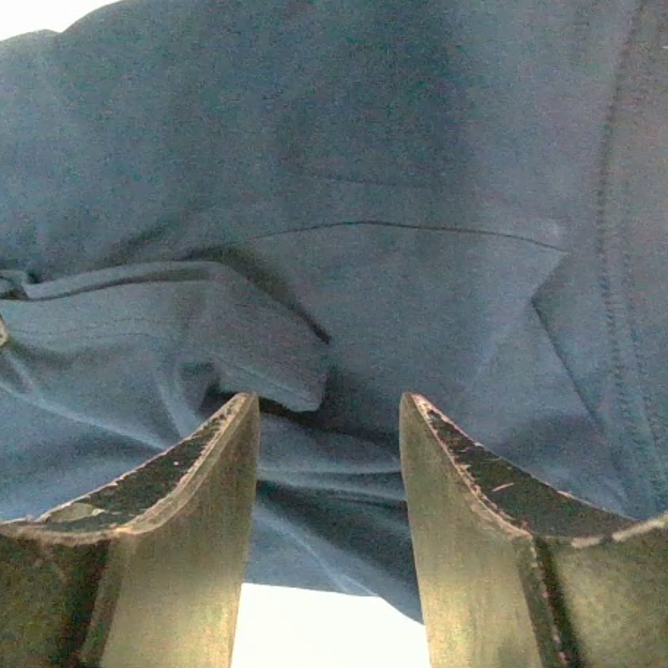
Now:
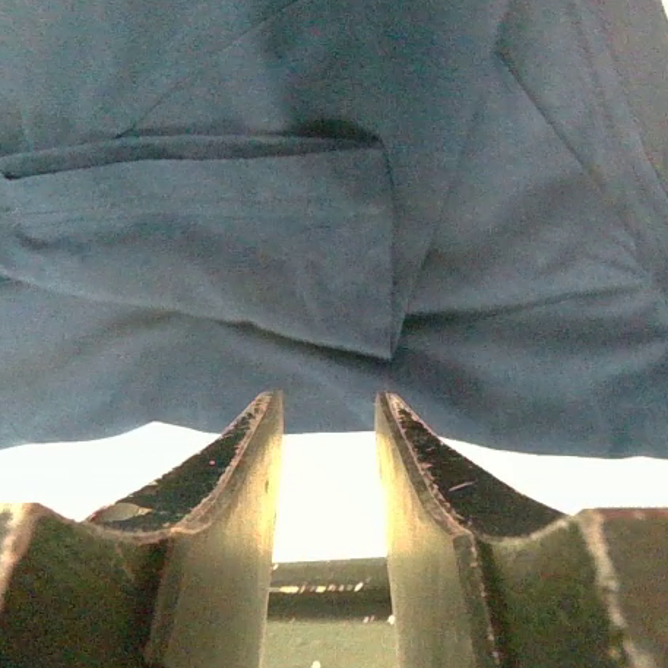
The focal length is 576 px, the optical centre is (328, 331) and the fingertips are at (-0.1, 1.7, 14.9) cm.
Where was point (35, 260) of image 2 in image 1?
[25, 371]
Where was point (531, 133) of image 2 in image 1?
[547, 373]
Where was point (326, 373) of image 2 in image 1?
[302, 534]
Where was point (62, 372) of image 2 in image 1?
[30, 478]
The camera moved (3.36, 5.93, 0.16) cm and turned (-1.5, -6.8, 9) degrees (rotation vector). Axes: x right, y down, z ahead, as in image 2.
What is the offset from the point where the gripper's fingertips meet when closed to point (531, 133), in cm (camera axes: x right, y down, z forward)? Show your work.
Match in image 1: (547, 373)
Lens distortion: small
With the camera's turn undone = (547, 373) rotated by (1.5, 6.8, -9) degrees = (632, 318)
Shift in y = 318 - 133 = 185 px
Pixels from centre = 318 - 331 = -13 px
Depth = (focal length * move down - pixels from centre * move ahead) / shift = (576 * 5.93 - (-13) * 0.16) / 185 = (3415.68 - (-2.08)) / 185 = 3417.76 / 185 = 18.5 cm
Right of the camera = (x - centre x) * depth / focal length = (531 - 328) * 18.5 / 576 = 6.5 cm
Down from the camera = (y - centre y) * depth / focal length = (133 - 331) * 18.5 / 576 = -6.4 cm
From the fingertips = (right, down, depth) - fingertips = (6.5, -6.4, 18.5) - (-0.1, 1.7, 14.9) = (6.6, -8.1, 3.6) cm
Between the fingers? no
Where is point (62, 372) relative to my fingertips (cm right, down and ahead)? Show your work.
Match in image 1: (30, 478)
Lens distortion: small
With the camera's turn undone = (30, 478) rotated by (1.5, 6.8, -9) degrees = (137, 492)
Shift in y = 492 - 372 = 120 px
Pixels from centre = 492 - 331 = 161 px
Depth = (focal length * move down - pixels from centre * move ahead) / shift = (576 * 5.93 - 161 * 0.16) / 120 = (3415.68 - 25.76) / 120 = 3389.92 / 120 = 28.2 cm
Right of the camera = (x - centre x) * depth / focal length = (62 - 328) * 28.2 / 576 = -13.0 cm
Down from the camera = (y - centre y) * depth / focal length = (372 - 331) * 28.2 / 576 = 2.0 cm
From the fingertips = (right, down, depth) - fingertips = (-13.0, 2.0, 28.2) - (-0.1, 1.7, 14.9) = (-12.9, 0.3, 13.3) cm
Between the fingers? no
